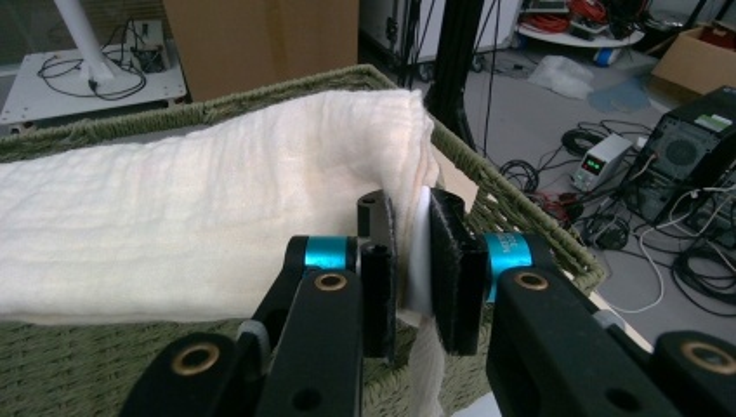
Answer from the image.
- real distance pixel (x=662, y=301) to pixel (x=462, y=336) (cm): 134.8
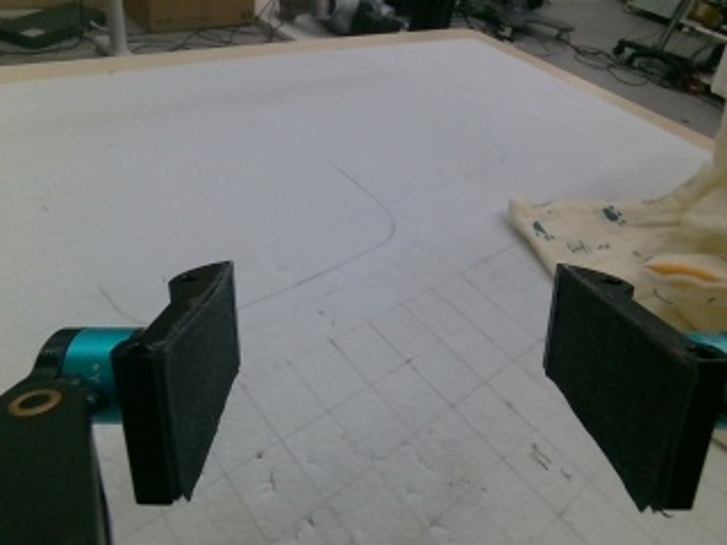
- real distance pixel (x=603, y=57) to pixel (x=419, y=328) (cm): 354.9
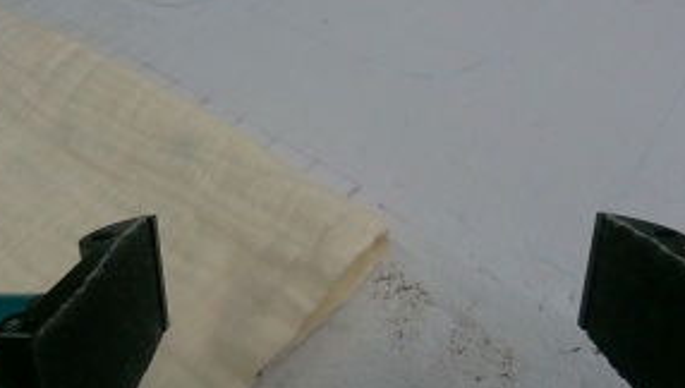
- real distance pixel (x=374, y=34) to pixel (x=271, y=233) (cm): 12.0
